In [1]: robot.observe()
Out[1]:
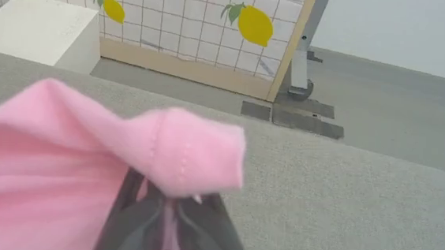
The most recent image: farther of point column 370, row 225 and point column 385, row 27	Point column 385, row 27.
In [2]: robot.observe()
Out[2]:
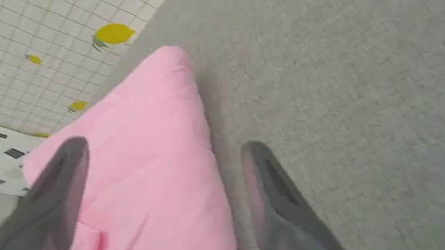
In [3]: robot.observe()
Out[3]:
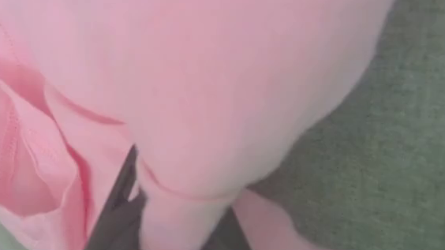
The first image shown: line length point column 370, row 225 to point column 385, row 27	74 cm.
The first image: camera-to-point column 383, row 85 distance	112 cm.
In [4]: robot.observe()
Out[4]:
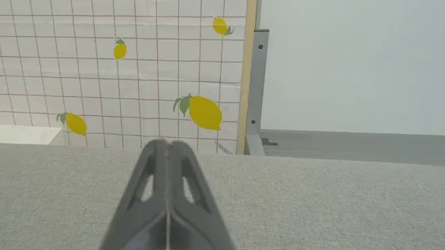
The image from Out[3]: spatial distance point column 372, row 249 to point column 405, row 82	5 cm.
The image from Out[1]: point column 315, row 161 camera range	42 cm.
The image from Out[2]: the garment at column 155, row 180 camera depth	20 cm.
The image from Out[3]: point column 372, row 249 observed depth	11 cm.
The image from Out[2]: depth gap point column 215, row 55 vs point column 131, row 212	5 cm.
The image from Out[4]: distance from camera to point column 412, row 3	98 cm.
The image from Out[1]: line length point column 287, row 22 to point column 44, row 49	51 cm.
